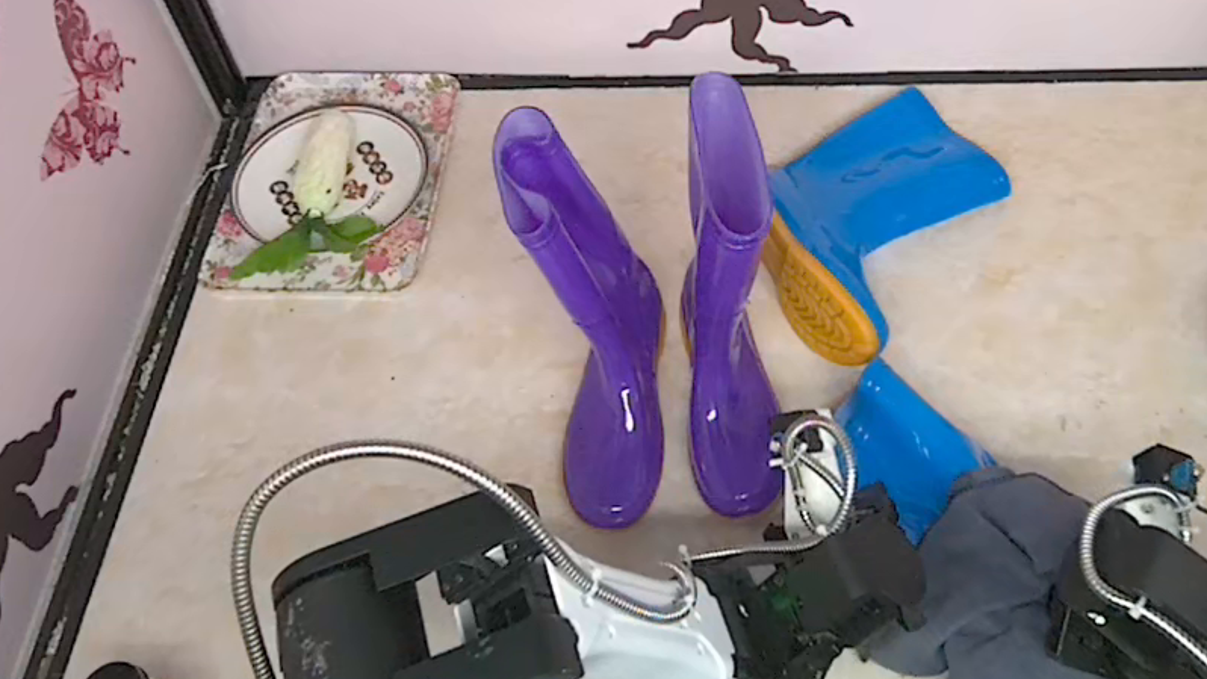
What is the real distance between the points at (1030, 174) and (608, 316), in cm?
50.2
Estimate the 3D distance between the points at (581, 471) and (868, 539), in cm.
30.8
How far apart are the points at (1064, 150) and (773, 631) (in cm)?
67.6
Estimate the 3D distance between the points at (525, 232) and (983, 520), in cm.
39.6
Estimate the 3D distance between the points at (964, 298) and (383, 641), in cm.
70.6
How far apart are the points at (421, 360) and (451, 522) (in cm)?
52.6
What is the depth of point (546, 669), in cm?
45.8
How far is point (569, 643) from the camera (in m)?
0.474
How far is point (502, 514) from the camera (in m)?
0.482
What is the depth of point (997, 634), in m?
0.759
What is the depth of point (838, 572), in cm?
64.9
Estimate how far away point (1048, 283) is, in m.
1.062
